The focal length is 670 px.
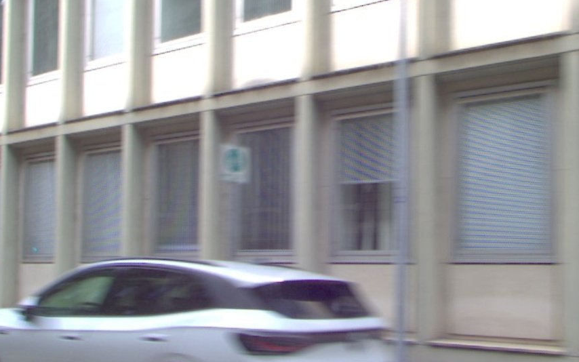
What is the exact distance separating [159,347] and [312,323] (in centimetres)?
114

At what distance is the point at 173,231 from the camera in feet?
41.6

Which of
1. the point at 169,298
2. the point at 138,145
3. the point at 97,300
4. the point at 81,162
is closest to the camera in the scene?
the point at 169,298

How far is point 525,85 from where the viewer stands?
8595mm

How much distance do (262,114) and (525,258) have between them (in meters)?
4.84

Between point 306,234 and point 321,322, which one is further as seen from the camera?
point 306,234

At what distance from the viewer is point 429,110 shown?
898 centimetres

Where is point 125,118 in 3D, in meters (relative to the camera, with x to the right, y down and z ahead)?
(-3.01, -1.08, 12.54)

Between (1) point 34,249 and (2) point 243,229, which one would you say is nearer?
(2) point 243,229

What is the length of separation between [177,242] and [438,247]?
213 inches

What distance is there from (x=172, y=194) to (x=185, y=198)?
0.40m

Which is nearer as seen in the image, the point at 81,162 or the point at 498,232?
the point at 498,232

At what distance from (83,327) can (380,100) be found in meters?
5.79

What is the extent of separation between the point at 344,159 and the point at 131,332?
18.9ft

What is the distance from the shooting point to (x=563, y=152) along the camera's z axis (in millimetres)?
8221

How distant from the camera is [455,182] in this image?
29.5ft

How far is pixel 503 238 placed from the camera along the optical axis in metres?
8.58

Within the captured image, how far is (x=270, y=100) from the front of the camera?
34.7 ft

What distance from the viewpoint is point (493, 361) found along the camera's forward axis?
8.05 m

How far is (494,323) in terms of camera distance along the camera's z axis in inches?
332

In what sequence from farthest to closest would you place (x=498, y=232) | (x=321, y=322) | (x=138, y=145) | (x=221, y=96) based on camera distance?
(x=138, y=145) > (x=221, y=96) > (x=498, y=232) > (x=321, y=322)

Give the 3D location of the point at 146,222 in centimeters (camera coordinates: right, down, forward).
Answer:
(-262, 74, 1241)

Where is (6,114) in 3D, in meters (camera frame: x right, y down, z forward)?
(-6.08, -1.35, 14.79)
